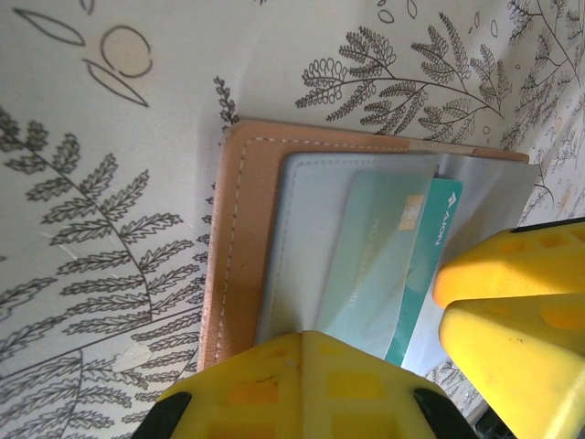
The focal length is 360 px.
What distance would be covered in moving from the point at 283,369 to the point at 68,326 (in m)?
0.041

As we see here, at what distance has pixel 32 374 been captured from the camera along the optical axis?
62 mm

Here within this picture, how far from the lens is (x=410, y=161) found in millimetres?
100

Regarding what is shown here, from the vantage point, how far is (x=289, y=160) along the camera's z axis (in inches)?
2.91

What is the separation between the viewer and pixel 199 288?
7.8 cm

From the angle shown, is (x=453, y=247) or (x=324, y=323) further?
(x=453, y=247)

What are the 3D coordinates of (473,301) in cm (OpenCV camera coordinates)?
(5.2, 2.4, 10.4)

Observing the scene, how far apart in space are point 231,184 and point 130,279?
0.026m

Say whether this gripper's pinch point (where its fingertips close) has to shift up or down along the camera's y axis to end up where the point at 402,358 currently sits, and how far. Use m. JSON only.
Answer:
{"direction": "down", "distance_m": 0.020}

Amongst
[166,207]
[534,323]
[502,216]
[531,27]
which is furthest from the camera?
[502,216]

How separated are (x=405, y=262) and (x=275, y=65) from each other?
7.5 cm

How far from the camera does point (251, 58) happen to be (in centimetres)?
6.8

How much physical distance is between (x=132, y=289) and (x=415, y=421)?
55mm

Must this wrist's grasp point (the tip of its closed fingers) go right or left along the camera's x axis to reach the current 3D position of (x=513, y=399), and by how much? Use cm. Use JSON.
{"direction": "right", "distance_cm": 5.4}

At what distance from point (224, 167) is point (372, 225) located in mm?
47

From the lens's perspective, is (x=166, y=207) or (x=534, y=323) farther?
(x=534, y=323)

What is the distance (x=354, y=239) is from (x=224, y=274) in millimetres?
36

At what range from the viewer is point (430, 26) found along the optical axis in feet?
0.320

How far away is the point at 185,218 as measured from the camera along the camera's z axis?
7.0 centimetres

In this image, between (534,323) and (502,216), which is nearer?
(534,323)

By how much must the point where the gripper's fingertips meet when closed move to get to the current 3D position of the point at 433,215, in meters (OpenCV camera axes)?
(0.044, -0.036, 0.023)

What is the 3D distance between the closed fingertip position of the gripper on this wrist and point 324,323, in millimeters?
10

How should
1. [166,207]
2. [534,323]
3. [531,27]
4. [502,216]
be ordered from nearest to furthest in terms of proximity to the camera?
[166,207] → [534,323] → [531,27] → [502,216]

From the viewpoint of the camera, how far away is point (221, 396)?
0.064m

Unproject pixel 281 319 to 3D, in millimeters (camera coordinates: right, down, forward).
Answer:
(-4, 25, 88)

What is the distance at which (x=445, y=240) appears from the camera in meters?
0.131

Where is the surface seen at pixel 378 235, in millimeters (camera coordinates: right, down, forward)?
(24, 4, 101)
